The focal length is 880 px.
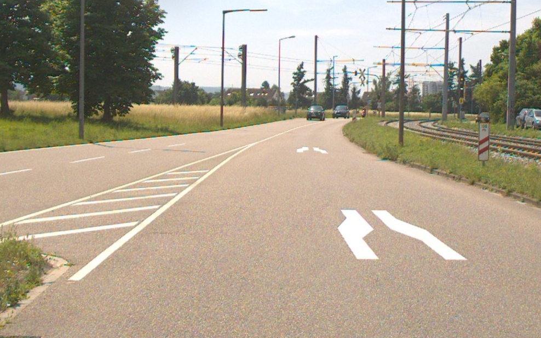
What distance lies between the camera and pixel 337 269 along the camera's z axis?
9117 mm

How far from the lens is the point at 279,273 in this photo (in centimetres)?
883

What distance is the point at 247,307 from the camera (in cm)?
725

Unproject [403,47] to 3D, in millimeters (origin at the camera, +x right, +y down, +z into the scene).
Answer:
(5558, -4845, 36540)

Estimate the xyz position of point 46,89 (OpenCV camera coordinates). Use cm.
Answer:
(-1271, -436, 5083)

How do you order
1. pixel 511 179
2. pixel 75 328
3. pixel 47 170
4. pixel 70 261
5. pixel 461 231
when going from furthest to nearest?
pixel 47 170 > pixel 511 179 > pixel 461 231 > pixel 70 261 > pixel 75 328

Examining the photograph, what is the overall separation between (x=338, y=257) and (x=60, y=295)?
328 centimetres

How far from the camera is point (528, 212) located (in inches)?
586

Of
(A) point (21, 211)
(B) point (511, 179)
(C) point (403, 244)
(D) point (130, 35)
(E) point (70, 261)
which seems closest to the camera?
(E) point (70, 261)

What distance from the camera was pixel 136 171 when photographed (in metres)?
22.9

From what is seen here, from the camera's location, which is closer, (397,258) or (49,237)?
(397,258)

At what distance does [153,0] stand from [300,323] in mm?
49315

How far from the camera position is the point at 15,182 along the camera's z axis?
737 inches

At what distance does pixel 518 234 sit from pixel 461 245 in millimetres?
1621

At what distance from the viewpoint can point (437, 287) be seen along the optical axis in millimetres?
8219

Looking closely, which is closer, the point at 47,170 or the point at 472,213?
the point at 472,213

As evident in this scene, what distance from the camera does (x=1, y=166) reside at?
74.9 ft

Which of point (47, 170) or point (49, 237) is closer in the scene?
point (49, 237)

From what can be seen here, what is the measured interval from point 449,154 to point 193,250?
2012cm

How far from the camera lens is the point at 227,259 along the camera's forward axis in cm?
969

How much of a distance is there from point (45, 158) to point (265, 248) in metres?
17.5

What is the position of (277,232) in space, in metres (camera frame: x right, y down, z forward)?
(0.09, 0.80, 11.78)

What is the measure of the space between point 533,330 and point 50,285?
4.27 m
